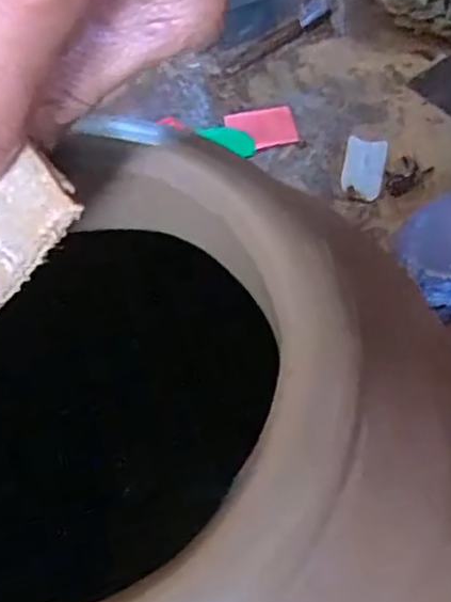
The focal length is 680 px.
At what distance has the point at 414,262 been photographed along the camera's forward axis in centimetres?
57.2

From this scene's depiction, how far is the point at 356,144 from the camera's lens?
0.675 meters

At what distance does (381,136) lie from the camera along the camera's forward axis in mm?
687

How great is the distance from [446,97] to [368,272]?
522 mm

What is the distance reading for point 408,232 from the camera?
599mm

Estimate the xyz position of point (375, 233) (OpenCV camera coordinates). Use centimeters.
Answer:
(14.2, -6.4, 63.4)

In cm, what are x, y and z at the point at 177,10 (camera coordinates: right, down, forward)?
(-1.0, -6.2, 14.5)

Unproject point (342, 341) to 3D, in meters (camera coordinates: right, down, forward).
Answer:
(0.026, 0.009, 0.151)

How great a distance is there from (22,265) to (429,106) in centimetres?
62.3

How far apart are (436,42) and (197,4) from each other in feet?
2.228

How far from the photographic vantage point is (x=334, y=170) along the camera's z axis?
666 mm

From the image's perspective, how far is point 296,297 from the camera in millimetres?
156

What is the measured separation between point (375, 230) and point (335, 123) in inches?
5.40

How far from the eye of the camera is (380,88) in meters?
0.720

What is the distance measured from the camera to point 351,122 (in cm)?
70.0

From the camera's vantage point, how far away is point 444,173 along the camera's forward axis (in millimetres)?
658
